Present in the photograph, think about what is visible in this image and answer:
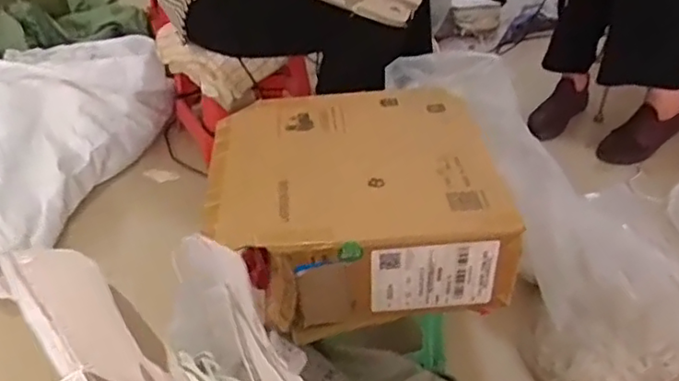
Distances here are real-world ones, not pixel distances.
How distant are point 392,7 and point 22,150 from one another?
82.0cm

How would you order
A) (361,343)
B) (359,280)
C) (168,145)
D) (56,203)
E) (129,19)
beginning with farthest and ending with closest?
(129,19) → (168,145) → (56,203) → (361,343) → (359,280)

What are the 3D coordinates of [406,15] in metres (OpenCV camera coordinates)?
(0.130, -0.338, 1.229)

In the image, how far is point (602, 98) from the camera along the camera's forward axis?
5.118 feet

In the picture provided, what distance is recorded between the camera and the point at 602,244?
90.2cm

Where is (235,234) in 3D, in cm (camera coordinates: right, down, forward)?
(-12.2, 5.3, 70.2)

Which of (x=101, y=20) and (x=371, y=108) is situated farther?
(x=101, y=20)

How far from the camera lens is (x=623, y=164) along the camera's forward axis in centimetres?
146.3

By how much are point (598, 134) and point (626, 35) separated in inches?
10.59

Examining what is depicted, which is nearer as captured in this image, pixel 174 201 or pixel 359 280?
pixel 359 280

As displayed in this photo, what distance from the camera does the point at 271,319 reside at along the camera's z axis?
30.38 inches

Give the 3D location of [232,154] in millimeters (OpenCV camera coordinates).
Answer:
(-153, -49, 869)

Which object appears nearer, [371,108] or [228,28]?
[371,108]

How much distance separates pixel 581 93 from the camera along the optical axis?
1.598 metres

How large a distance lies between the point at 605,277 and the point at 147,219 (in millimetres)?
921

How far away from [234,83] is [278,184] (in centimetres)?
62.2

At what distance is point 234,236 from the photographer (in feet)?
2.296

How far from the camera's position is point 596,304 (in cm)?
89.9

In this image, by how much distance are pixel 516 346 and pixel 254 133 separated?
1.799 feet

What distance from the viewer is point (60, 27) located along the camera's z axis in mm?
1879

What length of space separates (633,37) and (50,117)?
1330 millimetres

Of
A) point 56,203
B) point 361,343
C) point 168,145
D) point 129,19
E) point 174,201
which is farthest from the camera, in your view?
point 129,19

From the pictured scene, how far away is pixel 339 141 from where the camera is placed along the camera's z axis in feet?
2.899
